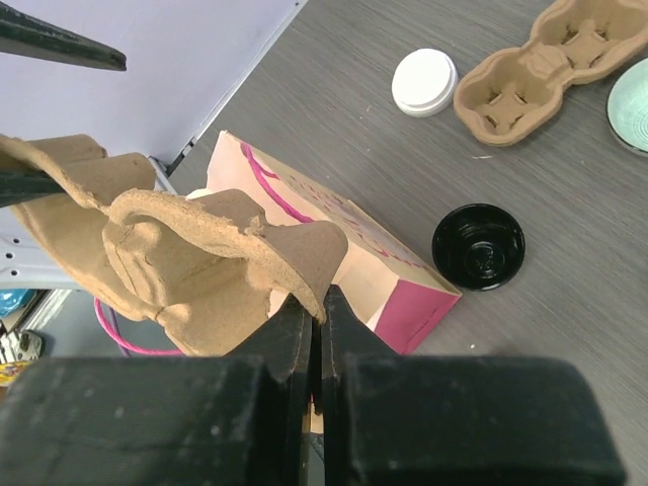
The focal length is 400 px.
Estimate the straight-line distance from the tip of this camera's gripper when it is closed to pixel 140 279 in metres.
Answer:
0.07

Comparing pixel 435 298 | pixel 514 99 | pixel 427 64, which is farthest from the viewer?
pixel 427 64

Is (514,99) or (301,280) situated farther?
(514,99)

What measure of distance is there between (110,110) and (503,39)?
2.072 feet

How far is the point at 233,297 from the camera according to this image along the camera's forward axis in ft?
0.60

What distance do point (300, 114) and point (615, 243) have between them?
0.47 m

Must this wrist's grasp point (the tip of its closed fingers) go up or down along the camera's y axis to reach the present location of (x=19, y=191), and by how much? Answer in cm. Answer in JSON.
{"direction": "up", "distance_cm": 3.9}

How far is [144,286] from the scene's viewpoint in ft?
0.54

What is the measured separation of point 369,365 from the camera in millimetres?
35

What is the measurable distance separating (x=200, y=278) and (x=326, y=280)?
0.08m

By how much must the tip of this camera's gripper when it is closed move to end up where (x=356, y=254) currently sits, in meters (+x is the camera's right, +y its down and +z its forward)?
(0.024, -0.010, 0.126)

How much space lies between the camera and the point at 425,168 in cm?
54.3

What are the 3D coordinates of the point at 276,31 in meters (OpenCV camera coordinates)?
(-0.090, -0.391, 0.731)

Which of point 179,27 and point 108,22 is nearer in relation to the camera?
point 108,22

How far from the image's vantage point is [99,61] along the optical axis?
174 mm

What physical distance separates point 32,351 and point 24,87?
0.54m

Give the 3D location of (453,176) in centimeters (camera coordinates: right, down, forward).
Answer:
(16.9, -8.7, 52.5)

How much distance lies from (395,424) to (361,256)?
0.800ft

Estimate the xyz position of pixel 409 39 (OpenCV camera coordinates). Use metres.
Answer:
(0.126, -0.303, 0.589)

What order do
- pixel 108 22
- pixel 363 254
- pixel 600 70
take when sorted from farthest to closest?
1. pixel 108 22
2. pixel 600 70
3. pixel 363 254

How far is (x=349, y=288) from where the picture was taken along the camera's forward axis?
0.899 feet

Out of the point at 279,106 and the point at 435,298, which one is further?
the point at 279,106

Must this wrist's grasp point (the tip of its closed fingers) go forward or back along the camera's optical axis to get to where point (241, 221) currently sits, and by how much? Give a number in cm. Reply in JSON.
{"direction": "back", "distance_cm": 3.0}

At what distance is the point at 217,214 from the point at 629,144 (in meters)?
0.45

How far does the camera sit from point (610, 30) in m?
0.45

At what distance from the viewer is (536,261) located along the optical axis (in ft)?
1.52

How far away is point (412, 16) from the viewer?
0.59 meters
